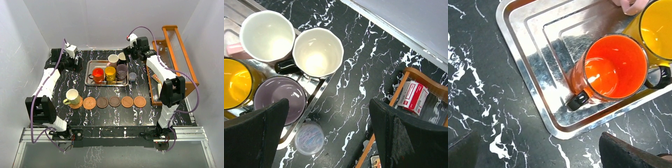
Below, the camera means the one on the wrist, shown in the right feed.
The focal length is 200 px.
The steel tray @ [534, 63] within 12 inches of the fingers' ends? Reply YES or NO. YES
